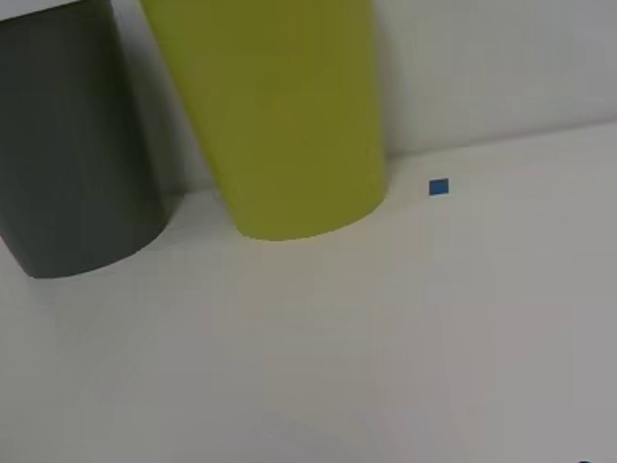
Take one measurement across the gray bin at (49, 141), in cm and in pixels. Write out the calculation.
True span ≈ 23.1 cm
Edges: (13, 17), (83, 272)
Apparent span = √((83 − 13)² + (272 − 17)²) = 264 px
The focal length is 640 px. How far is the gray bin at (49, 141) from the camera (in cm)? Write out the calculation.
Depth = focal length × true span ÷ apparent span = 640 × 23.1 ÷ 264 = 56.0 cm
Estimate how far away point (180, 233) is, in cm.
65.3
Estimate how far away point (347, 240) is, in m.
0.560
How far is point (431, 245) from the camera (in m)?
0.519
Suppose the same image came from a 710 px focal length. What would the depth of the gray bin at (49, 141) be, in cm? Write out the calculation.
Depth = focal length × true span ÷ apparent span = 710 × 23.1 ÷ 264 = 62.1 cm
